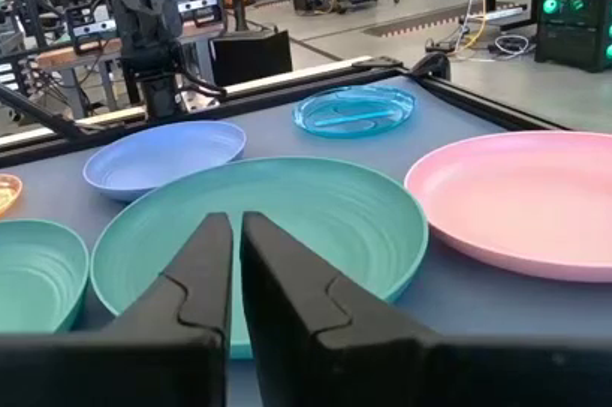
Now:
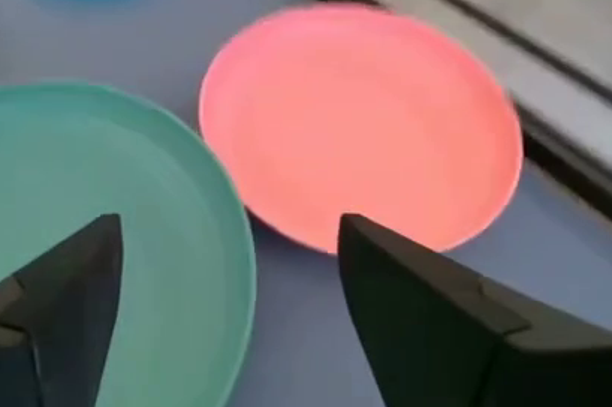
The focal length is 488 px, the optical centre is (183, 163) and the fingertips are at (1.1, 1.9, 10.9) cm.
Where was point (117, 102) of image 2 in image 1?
[343, 167]
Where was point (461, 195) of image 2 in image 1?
out of view
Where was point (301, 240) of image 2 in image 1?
[469, 242]
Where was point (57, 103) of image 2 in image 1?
[302, 168]
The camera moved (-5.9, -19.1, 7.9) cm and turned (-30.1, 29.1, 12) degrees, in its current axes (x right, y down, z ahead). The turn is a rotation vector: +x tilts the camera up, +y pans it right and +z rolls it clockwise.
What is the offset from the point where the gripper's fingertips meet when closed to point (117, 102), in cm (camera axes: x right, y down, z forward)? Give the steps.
Same point in image 1: (343, 167)
Lens distortion: small
Without the rotation = (343, 167) rotated by (30.1, -29.1, -12) degrees = (55, -126)
Disparity in y = -126 - 102 = -228 px
Pixels from centre = -126 - 163 = -289 px
Depth = (focal length × move down - pixels from centre × move ahead) / disparity = (488 × (-19.1) - (-289) × 7.9) / (-228) = (-9320.8 - (-2283.1)) / (-228) = -7037.7 / (-228) = 30.9 cm
Right of the camera = (x - centre x) × depth / focal length = (117 - 183) × 30.9 / 488 = -4.2 cm
Down from the camera = (y - centre y) × depth / focal length = (102 - 163) × 30.9 / 488 = -3.9 cm
Offset = (right, down, depth) - fingertips = (-4.2, -3.9, 30.9) - (1.1, 1.9, 10.9) = (-5.3, -5.8, 20.0) cm
Between the fingers? no
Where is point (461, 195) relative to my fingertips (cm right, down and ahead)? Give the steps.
Same point in image 1: out of view, so can't triangulate
Depth by eye ≈ 28.6 cm
Right of the camera = (x - centre x) × depth / focal length = (461 - 183) × 28.6 / 488 = 16.3 cm
Down from the camera = (y - centre y) × depth / focal length = (195 - 163) × 28.6 / 488 = 1.9 cm
Offset = (right, down, depth) - fingertips = (16.3, 1.9, 28.6) - (1.1, 1.9, 10.9) = (15.2, 0.0, 17.7) cm
Between the fingers? no
